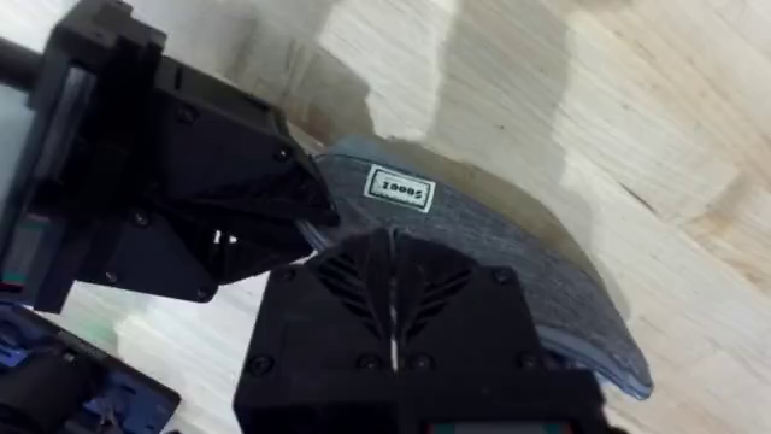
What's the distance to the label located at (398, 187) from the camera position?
23.9 cm
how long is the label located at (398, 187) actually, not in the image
3.7 cm
